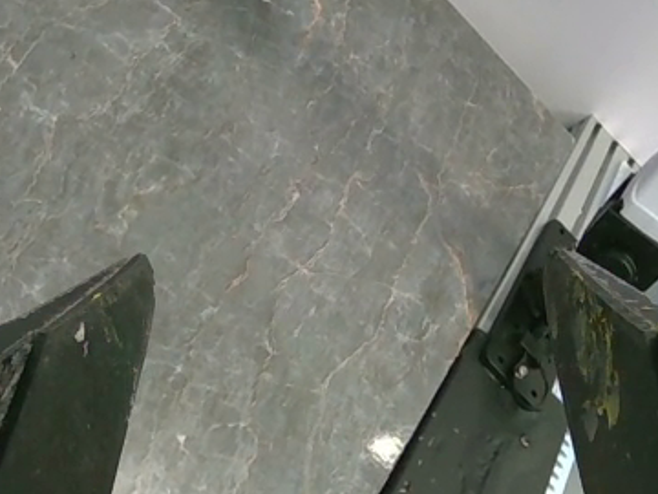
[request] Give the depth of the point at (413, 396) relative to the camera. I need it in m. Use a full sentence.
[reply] The point at (413, 396) is at a depth of 0.537 m.
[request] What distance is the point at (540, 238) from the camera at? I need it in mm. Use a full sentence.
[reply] The range from the camera to the point at (540, 238) is 683 mm.
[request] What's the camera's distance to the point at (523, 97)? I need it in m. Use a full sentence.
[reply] Looking through the camera, the point at (523, 97) is about 0.782 m away.
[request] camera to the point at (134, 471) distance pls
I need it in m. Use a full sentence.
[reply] Looking through the camera, the point at (134, 471) is about 0.413 m away.
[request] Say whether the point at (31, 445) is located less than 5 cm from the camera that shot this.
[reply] no
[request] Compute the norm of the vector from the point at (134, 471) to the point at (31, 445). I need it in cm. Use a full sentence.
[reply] The vector from the point at (134, 471) to the point at (31, 445) has a length of 33.5 cm.
